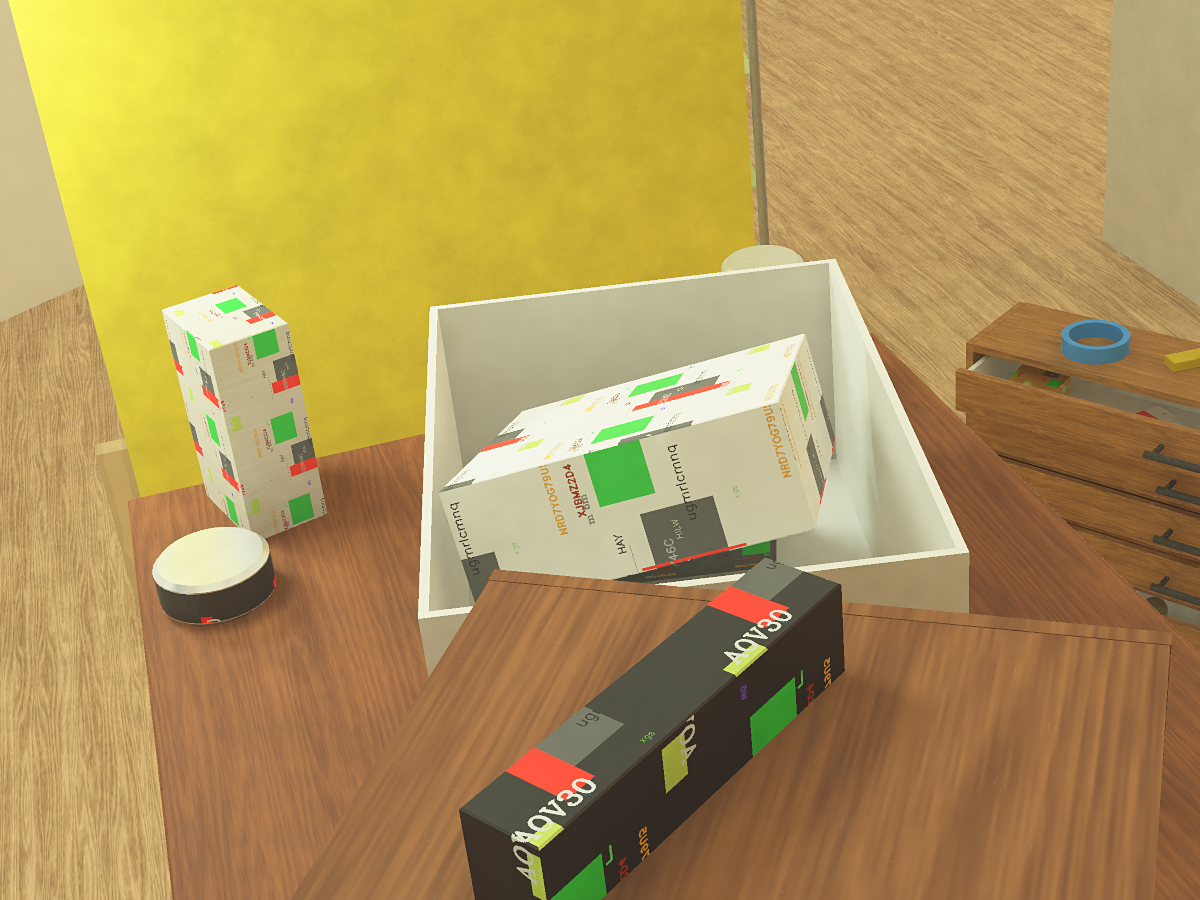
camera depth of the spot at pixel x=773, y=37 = 5.36 m
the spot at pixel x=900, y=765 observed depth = 0.69 m
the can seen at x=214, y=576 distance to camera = 1.27 m
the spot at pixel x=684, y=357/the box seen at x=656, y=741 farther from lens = the spot at pixel x=684, y=357
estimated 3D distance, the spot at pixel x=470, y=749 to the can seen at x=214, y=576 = 0.59 m
